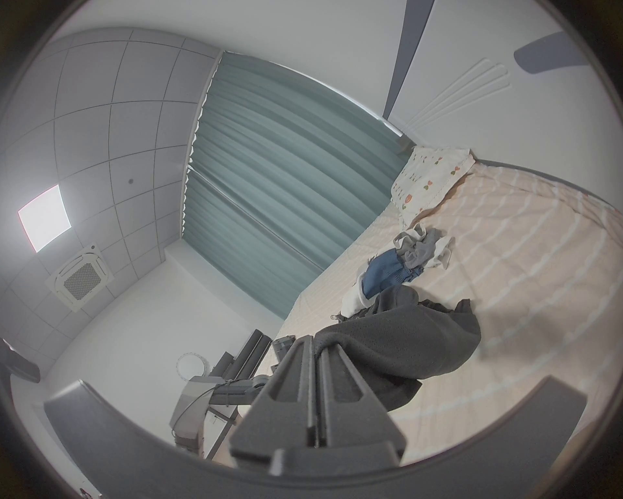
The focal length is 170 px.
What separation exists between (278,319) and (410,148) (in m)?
3.282

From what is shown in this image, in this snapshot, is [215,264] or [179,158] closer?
[179,158]

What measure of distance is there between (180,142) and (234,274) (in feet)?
7.598

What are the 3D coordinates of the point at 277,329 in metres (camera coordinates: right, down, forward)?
(-0.647, 1.514, 2.958)

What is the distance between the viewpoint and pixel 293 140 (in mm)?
1514

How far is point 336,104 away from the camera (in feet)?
4.030

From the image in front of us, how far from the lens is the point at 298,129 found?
56.74 inches

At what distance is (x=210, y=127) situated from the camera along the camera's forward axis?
165.0 centimetres

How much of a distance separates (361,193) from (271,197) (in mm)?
1028

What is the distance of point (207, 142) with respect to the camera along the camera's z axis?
176.8 centimetres

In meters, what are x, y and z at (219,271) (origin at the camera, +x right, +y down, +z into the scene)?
(-1.817, 0.431, 3.060)

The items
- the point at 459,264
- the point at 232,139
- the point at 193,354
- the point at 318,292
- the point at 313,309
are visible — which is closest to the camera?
the point at 459,264

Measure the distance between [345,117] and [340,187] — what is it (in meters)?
0.678

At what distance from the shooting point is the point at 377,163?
1.396 meters

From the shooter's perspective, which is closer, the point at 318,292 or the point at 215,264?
the point at 318,292

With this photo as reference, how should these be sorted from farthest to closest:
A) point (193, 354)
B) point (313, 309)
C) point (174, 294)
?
point (174, 294) > point (193, 354) > point (313, 309)

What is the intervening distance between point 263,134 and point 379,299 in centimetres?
189.7

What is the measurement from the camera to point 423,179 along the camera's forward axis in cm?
62.7

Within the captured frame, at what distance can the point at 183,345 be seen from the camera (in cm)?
219.5

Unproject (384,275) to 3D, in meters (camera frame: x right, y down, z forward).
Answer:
(0.244, 0.087, 0.530)

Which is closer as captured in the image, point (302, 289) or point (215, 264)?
point (302, 289)

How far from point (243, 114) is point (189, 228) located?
2316 mm

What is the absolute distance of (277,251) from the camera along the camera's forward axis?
2.302 metres
